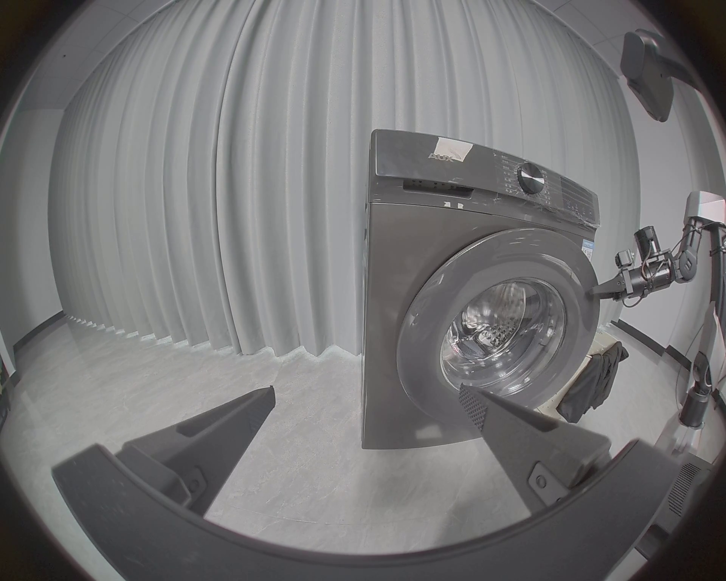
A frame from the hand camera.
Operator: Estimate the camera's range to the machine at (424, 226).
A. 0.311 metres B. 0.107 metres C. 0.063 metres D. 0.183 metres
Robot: A
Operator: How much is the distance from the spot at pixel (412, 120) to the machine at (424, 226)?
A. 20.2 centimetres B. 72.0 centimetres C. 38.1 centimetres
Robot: B
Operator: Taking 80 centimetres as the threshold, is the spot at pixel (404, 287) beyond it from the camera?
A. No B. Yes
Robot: A
